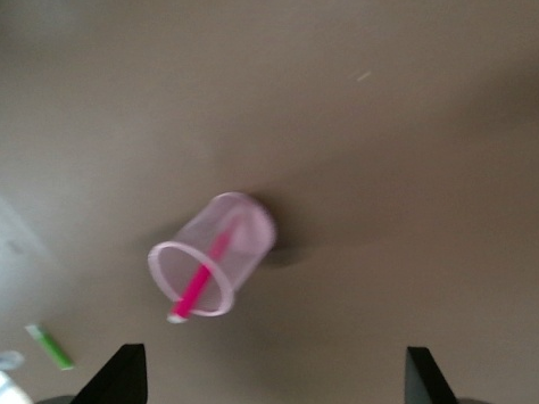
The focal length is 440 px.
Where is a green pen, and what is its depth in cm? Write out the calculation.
Location: (38, 332)
Edge pixels: (31, 324), (70, 369)
Size in the image = sqrt((70 - 31)^2 + (369 - 324)^2) = 60 px
Real size ≈ 13.1 cm
Distance = focal length * real size / size in the image = 440 * 13.1 / 60 = 96.1 cm
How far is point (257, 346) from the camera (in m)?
0.603
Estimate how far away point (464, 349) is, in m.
0.447
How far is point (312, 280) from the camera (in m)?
0.491
